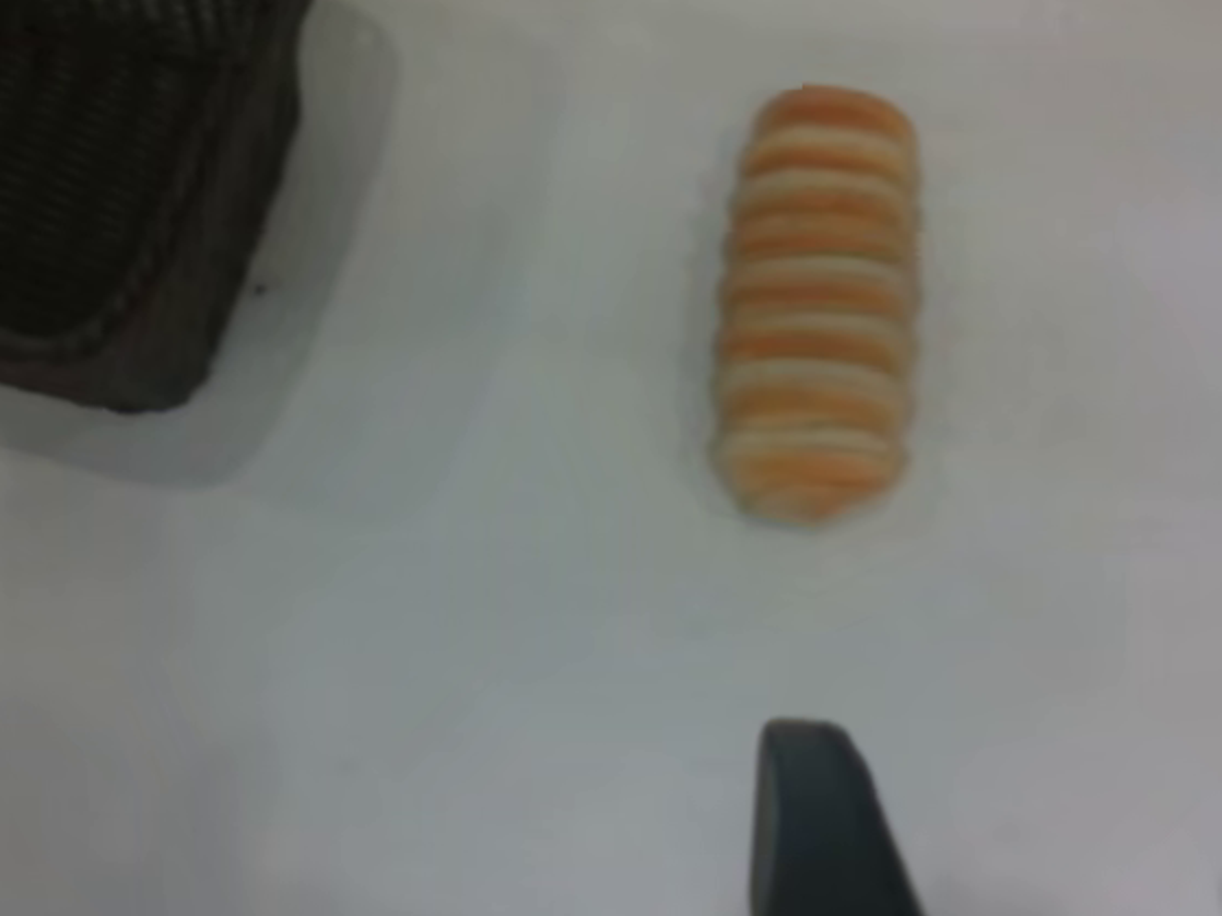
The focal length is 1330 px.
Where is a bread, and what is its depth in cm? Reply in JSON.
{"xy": [820, 287], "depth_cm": 41.5}
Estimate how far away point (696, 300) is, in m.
0.467
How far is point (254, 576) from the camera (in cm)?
45.3
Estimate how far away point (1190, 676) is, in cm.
40.7
